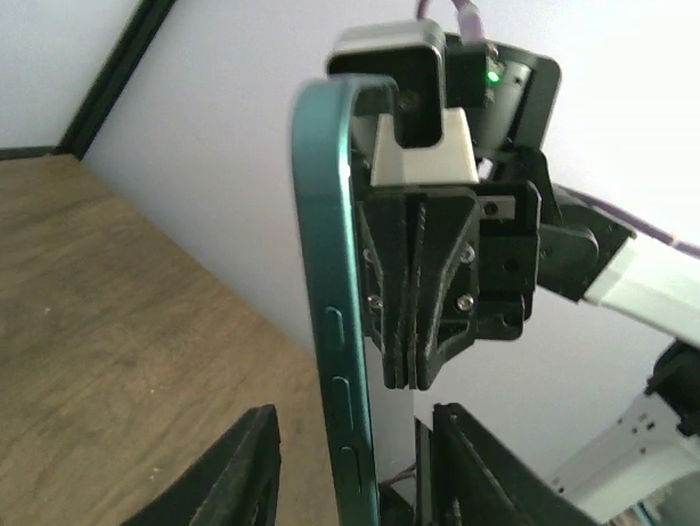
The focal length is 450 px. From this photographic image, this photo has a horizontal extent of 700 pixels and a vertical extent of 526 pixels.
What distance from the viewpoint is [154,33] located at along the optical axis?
66.7 cm

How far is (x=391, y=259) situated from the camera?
0.510 feet

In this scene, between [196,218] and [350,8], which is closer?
[350,8]

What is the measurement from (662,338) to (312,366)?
55.4 cm

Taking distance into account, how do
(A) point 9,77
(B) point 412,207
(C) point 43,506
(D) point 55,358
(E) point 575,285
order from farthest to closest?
(A) point 9,77
(D) point 55,358
(C) point 43,506
(E) point 575,285
(B) point 412,207

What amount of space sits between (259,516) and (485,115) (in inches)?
8.69

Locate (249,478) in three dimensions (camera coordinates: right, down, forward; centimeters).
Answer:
(-1.6, 3.4, 7.0)

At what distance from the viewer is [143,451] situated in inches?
15.92

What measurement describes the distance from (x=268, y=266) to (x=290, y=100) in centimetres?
26.5

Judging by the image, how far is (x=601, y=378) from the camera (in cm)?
72.6

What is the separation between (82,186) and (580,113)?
27.74 inches

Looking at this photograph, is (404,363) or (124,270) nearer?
(404,363)

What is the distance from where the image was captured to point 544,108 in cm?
25.2

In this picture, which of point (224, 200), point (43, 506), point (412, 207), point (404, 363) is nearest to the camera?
point (404, 363)

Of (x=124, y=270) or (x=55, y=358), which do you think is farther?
(x=124, y=270)

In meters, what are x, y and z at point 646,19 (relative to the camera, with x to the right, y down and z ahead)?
(0.376, -0.307, 0.561)

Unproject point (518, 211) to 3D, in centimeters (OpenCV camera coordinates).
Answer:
(7.2, -2.2, 19.1)

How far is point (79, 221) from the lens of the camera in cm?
57.9

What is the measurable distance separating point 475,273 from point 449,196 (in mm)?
32

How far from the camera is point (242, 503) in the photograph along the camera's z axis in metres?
0.067

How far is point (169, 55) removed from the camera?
67.7 centimetres

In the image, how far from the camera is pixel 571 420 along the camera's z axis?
760 mm

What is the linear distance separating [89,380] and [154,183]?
0.406 meters
